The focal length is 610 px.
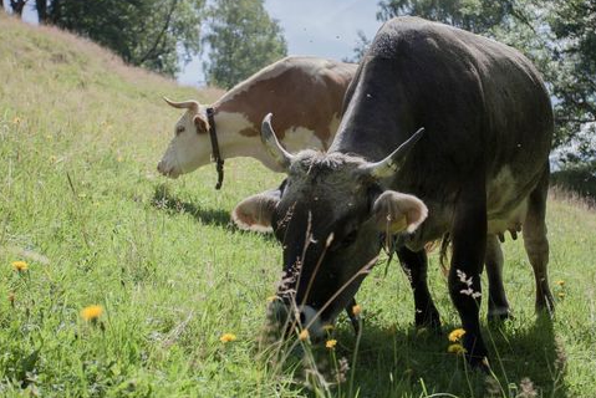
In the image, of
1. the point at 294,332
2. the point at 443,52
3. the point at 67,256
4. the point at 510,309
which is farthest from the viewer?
the point at 510,309

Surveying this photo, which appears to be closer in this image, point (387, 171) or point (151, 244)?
point (387, 171)

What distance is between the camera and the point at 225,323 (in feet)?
11.7

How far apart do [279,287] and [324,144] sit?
6021mm

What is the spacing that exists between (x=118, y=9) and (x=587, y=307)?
43733 millimetres

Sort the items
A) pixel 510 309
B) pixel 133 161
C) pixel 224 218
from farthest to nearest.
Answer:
1. pixel 133 161
2. pixel 224 218
3. pixel 510 309

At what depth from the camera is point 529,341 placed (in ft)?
16.2

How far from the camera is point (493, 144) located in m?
5.02

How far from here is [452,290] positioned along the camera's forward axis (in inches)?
175

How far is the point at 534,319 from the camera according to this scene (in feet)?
19.2

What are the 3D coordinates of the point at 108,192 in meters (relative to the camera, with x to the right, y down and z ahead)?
(-2.12, -0.08, 6.82)

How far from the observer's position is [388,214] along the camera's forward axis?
3696mm

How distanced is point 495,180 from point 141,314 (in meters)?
3.41

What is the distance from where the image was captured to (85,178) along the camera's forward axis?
6.76 meters

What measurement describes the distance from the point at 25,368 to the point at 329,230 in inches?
69.2

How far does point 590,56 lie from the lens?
2586 centimetres

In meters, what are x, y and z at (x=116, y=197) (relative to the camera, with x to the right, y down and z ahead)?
(-1.98, -0.02, 6.66)

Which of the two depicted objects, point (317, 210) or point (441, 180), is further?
point (441, 180)

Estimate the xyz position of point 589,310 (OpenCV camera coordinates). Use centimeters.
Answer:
(292, 112, 611)

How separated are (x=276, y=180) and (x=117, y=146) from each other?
10.6ft

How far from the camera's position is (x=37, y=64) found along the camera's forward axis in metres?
21.0

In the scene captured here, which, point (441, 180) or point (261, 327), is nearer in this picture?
point (261, 327)

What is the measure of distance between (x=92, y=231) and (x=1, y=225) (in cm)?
67
